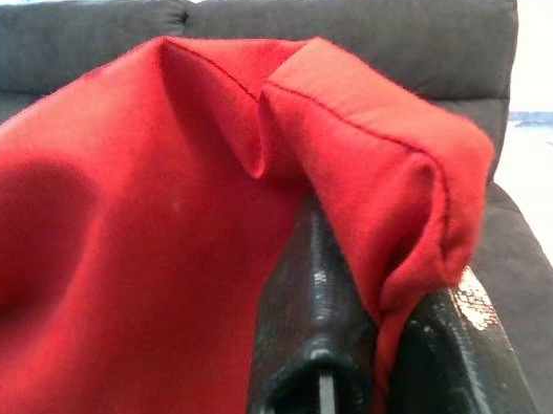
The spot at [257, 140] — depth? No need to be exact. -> 3in
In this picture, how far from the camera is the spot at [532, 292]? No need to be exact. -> 22in
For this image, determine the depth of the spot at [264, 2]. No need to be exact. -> 35in
